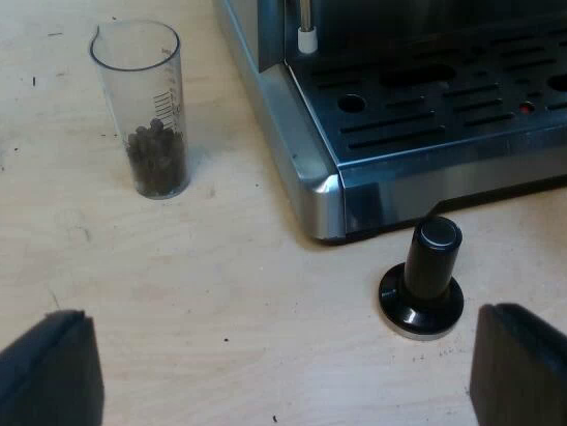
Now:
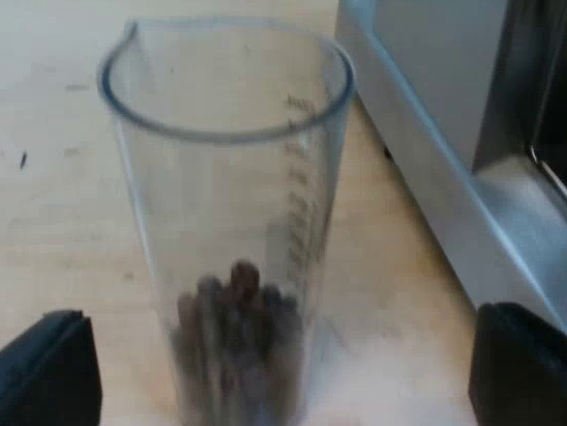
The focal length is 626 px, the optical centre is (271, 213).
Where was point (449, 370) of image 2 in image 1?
[255, 163]
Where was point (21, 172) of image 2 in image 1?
[34, 88]
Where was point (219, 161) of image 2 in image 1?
[134, 77]
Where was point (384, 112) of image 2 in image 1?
[230, 40]
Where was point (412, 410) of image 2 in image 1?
[236, 179]
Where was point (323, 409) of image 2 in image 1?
[198, 182]
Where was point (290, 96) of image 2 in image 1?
[162, 48]
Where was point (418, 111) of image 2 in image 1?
[240, 41]
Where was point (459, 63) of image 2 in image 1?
[248, 20]
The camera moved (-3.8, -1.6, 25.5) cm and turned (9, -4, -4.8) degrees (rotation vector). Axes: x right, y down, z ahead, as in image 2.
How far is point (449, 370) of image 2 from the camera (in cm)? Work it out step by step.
Match in image 1: (255, 163)
Lens distortion: small
With the camera's turn undone = (255, 163) rotated by (-9, 4, 4.8) degrees = (299, 262)
Parallax in x = 299 - 449 = -150 px
Pixels from centre = 299 - 271 = 28 px
Depth = (focal length * move right - pixels from centre * move ahead) / parallax = (626 * (-3.8) - 28 * 25.5) / (-150) = (-2378.8 - 714) / (-150) = -3092.8 / (-150) = 20.6 cm
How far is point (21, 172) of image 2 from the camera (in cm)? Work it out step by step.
Match in image 1: (34, 88)
Lens distortion: small
With the camera's turn undone = (34, 88) rotated by (-9, 4, 4.8) degrees = (94, 173)
Parallax in x = 94 - 21 = 73 px
Pixels from centre = 94 - 271 = -177 px
Depth = (focal length * move right - pixels from centre * move ahead) / parallax = (626 * (-3.8) - (-177) * 25.5) / 73 = (-2378.8 - (-4513.5)) / 73 = 2134.7 / 73 = 29.2 cm
